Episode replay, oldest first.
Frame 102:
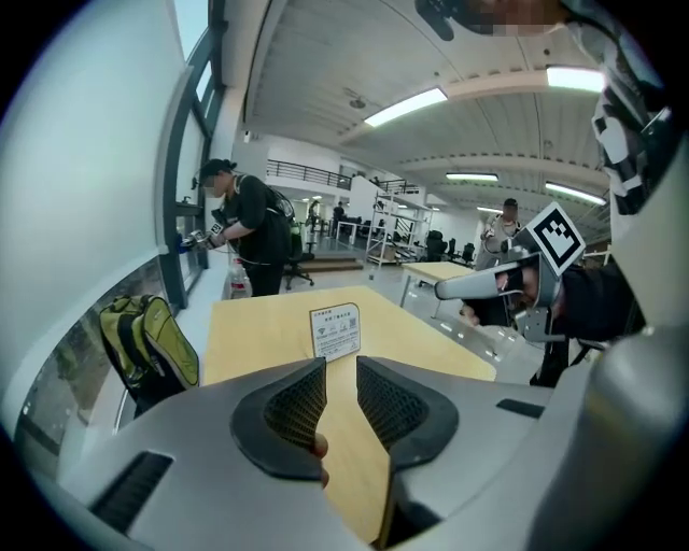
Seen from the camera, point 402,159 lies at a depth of 3392 mm.
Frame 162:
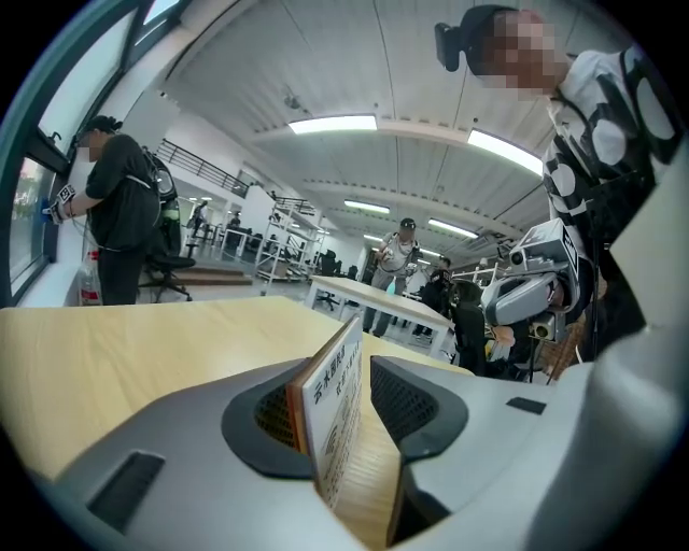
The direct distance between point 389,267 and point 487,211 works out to 2771 mm.
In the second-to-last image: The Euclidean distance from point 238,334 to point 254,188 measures 940 mm.
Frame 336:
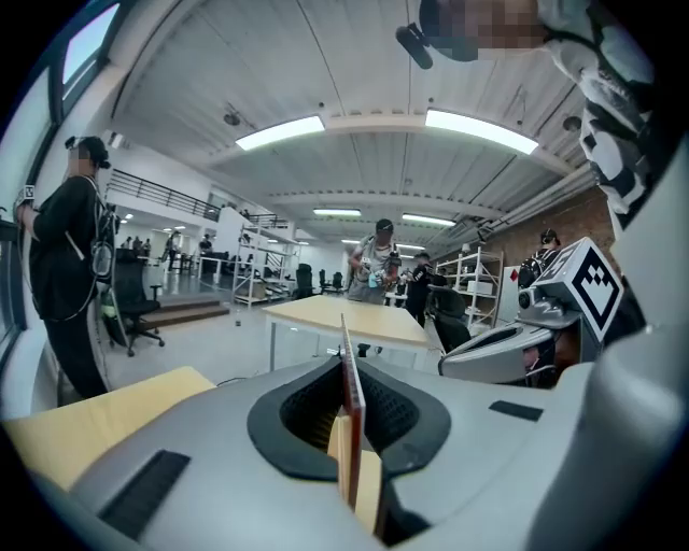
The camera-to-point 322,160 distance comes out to 2316 mm.
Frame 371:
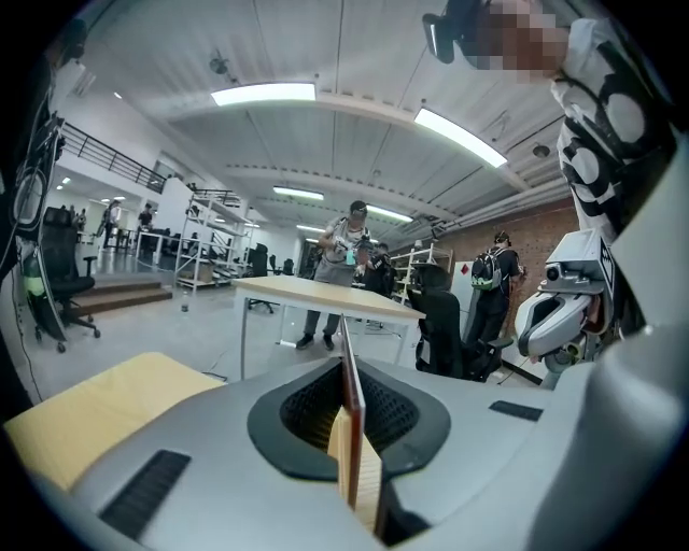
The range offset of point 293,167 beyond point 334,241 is 1244 mm.
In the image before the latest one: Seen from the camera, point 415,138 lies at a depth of 1570 mm.
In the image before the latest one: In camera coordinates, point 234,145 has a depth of 1857 mm.
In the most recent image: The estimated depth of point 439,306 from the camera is 796 mm.
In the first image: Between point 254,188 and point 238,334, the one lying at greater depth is point 254,188.
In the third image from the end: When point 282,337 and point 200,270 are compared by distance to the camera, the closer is point 282,337.
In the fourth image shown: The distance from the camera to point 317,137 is 1984 mm.
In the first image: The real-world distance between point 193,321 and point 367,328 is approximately 1066 mm.
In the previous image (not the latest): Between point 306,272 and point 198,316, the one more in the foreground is point 198,316.
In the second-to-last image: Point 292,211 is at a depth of 4557 mm.
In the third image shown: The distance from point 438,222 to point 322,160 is 2680 mm.
